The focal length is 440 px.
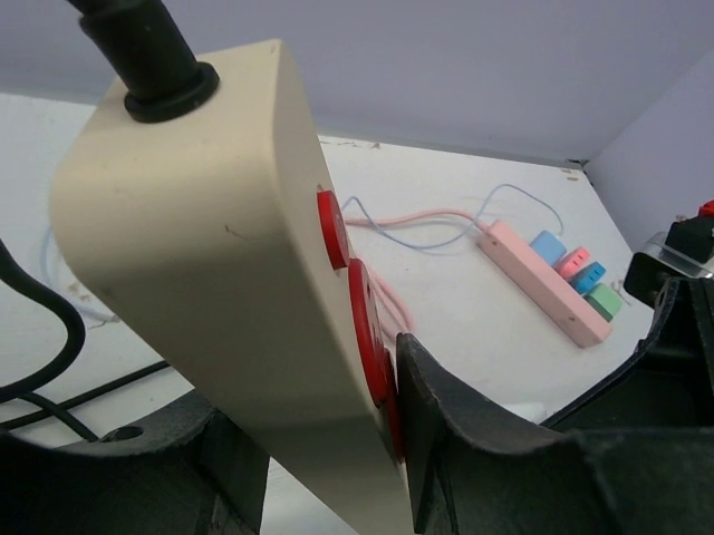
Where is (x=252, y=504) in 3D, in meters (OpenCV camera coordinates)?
(-0.027, 0.057, 0.105)

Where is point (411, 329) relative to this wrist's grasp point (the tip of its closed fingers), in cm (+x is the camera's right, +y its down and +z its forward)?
(6.0, 3.9, 32.9)

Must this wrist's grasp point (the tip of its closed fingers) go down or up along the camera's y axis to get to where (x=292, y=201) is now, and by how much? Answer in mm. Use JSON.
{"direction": "up", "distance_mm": 33}

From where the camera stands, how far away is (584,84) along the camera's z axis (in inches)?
26.68

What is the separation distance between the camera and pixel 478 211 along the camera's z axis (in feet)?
2.086

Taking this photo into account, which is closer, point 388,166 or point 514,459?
point 514,459

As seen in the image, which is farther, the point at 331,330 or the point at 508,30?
the point at 508,30

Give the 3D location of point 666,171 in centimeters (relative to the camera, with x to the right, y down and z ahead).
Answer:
(52.5, -17.4, 74.6)

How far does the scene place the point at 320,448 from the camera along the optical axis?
0.327 feet

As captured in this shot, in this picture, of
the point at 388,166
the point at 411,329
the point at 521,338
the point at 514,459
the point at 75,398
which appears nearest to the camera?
the point at 514,459

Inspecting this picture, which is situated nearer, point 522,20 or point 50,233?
point 50,233

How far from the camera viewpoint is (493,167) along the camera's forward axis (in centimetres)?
71.1

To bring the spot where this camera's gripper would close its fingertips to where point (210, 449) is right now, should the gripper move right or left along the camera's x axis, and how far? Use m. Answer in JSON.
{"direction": "left", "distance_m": 0.018}

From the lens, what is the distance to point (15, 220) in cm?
38.0

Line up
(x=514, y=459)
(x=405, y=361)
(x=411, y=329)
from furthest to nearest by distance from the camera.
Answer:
(x=411, y=329) → (x=405, y=361) → (x=514, y=459)

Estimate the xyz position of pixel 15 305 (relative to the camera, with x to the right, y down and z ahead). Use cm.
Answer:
(-28.0, 2.8, 34.5)

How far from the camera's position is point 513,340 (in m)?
0.530

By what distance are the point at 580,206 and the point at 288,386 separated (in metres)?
0.793

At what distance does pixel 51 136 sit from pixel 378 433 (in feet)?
1.639

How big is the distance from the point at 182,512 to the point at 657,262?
0.270 metres

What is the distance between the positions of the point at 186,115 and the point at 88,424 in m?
0.350

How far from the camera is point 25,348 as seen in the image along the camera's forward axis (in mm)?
332

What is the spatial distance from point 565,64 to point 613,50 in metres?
0.075

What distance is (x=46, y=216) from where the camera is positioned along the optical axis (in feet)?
1.287

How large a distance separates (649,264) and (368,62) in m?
0.427

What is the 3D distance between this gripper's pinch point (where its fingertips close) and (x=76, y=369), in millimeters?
293

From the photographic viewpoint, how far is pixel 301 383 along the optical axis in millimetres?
75
